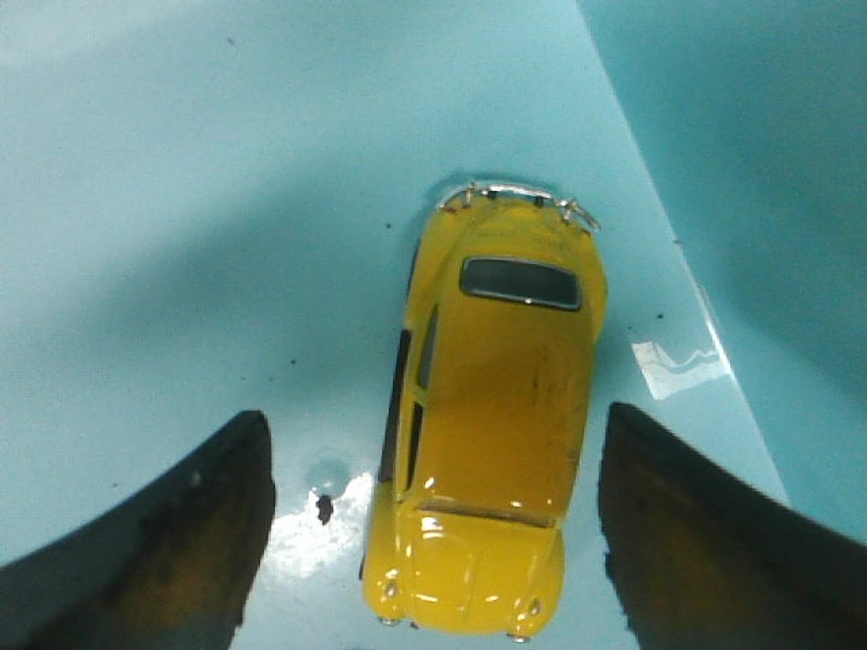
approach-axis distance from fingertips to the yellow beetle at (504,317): 3 cm
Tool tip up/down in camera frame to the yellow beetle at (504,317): up
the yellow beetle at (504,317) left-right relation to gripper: right
